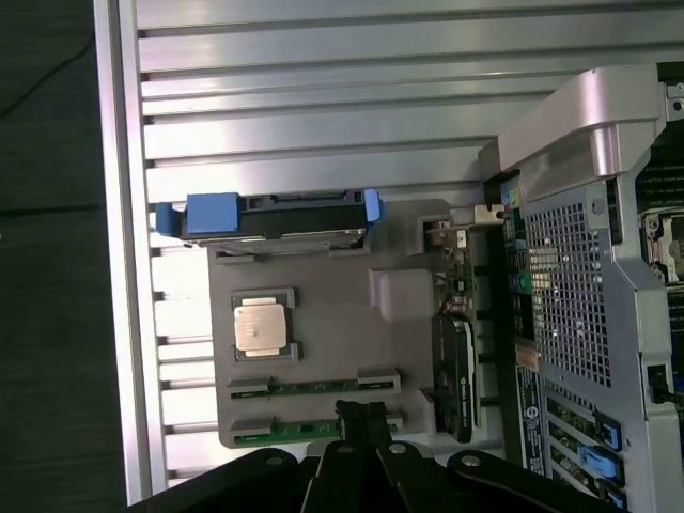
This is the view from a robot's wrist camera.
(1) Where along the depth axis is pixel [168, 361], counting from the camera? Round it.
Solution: 15 inches
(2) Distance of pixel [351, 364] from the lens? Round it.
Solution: 15 inches
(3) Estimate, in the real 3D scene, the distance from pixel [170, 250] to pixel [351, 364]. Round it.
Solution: 8 inches
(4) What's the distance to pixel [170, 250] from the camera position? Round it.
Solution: 15 inches
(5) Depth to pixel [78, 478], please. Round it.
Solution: 47 inches
